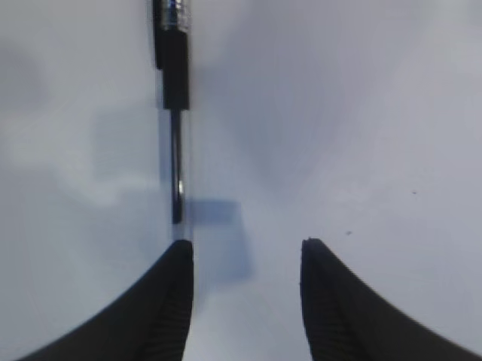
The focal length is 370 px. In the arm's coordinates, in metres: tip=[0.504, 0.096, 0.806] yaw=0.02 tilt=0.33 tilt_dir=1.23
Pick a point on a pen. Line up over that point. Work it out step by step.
Pen: pixel (171, 15)
Where the gripper would land: (236, 236)
Offset right in the image ~ -0.027 m
Offset up in the image ~ 0.090 m
Image right, in the arm's axes = (cos(yaw), sin(yaw)) = (cos(0.02), sin(0.02)) = (1.000, 0.020)
Image up, in the arm's axes = (-sin(yaw), cos(yaw)) = (-0.020, 1.000)
Move = offset right * image right + offset up * image up = -0.027 * (1.000, 0.020) + 0.090 * (-0.020, 1.000) = (-0.029, 0.089) m
Goal = tip + move = (0.504, 0.096) + (-0.029, 0.089) = (0.475, 0.185) m
Distance to move = sqrt((-0.029)**2 + 0.089**2) = 0.094 m
Lined up already (within 0.02 m)? 0.094 >= 0.02, so no
